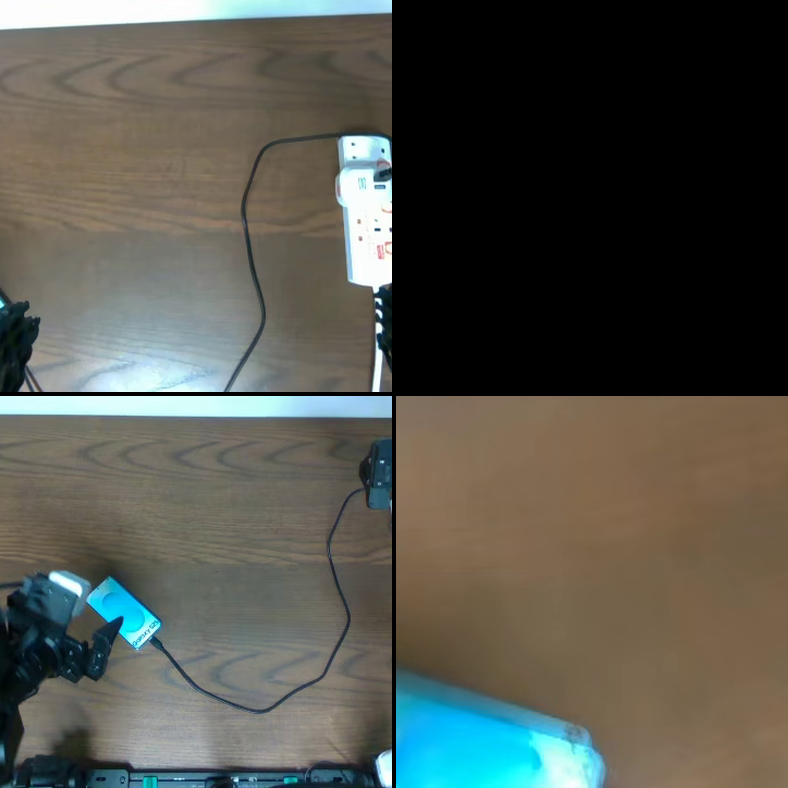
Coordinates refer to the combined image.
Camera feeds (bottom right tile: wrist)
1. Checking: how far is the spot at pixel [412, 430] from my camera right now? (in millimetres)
~471 mm
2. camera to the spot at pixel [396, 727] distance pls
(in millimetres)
~344 mm
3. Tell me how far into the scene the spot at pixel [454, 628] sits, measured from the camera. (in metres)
~0.389 m
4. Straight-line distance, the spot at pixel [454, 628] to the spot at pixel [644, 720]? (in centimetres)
~13.5 cm
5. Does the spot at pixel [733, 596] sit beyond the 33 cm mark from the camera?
yes
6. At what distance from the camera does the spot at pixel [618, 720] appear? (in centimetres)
~37.1 cm
